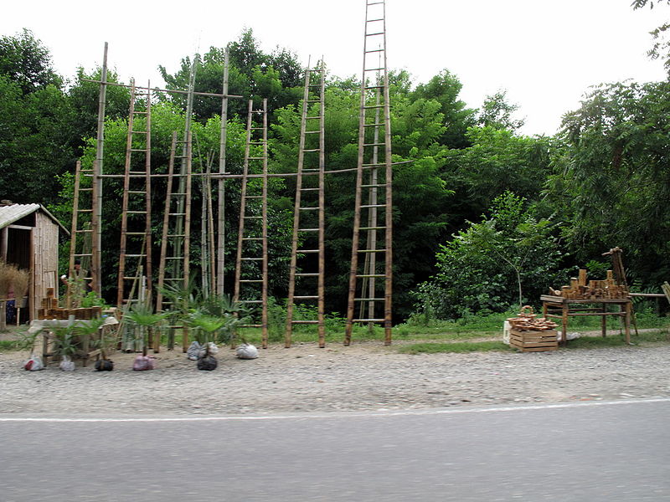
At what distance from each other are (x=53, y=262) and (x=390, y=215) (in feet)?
37.2

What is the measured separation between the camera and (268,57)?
3644 centimetres

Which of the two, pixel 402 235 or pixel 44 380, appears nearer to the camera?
pixel 44 380

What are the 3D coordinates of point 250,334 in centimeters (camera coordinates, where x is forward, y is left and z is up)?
(1446, 202, -200)

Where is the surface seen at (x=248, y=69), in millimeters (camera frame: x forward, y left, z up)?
(35688, 5122, 10715)

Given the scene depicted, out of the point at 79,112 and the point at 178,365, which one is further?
the point at 79,112

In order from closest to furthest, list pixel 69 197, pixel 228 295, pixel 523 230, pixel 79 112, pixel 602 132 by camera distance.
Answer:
pixel 228 295 < pixel 602 132 < pixel 523 230 < pixel 69 197 < pixel 79 112

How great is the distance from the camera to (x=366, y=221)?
85.0 ft

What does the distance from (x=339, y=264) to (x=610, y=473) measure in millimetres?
21193

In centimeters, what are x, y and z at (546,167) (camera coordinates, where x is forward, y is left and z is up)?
(2698, -945, 372)

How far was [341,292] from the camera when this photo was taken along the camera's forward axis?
2578cm

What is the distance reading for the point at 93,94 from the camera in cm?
2939

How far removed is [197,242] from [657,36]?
14.0 m

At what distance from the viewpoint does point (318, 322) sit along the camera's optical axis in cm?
1210

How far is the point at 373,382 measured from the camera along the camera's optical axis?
27.8 ft

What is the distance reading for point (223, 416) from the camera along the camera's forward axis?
652 cm

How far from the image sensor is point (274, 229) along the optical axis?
2214cm

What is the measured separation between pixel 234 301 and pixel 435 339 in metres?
4.83

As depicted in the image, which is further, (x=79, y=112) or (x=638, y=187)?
(x=79, y=112)

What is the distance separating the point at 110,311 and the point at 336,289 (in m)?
14.8

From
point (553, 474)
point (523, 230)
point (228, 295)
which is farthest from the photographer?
point (523, 230)

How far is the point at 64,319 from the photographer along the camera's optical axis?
10117mm

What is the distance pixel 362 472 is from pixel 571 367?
620 centimetres
